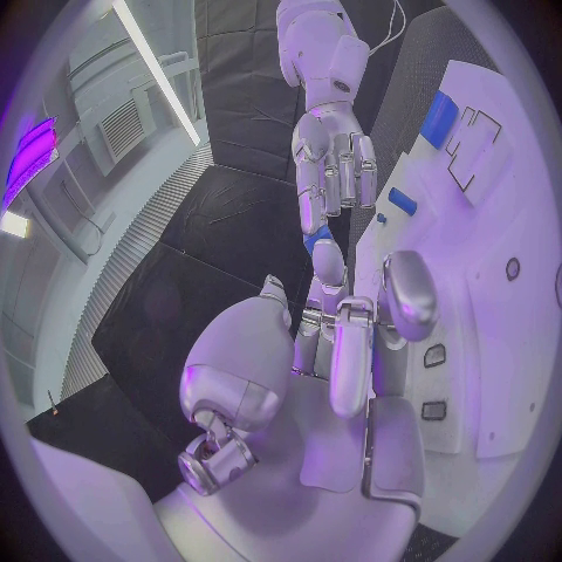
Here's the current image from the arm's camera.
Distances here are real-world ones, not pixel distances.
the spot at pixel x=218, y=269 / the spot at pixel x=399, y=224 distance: 93.6 cm
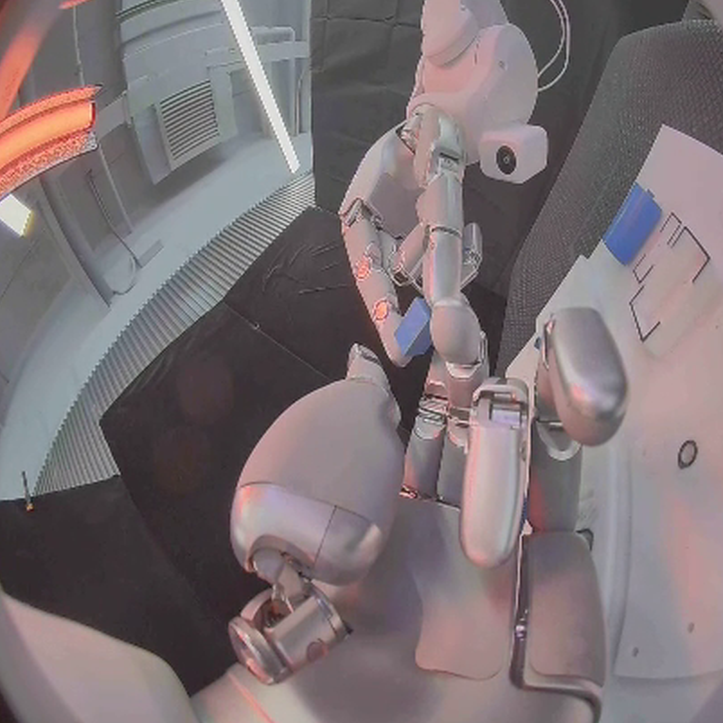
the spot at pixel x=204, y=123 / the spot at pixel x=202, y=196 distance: 51.0 cm
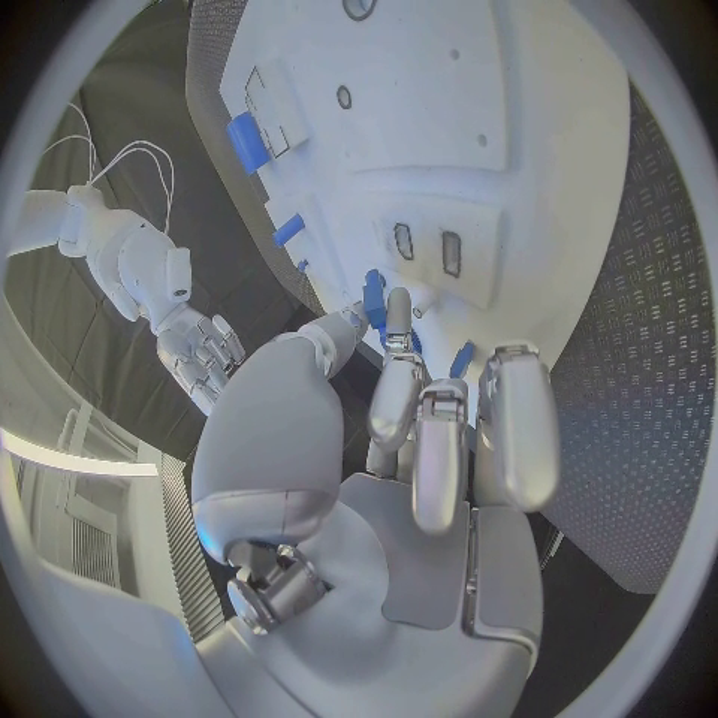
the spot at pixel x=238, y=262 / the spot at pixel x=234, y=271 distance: 4.3 cm
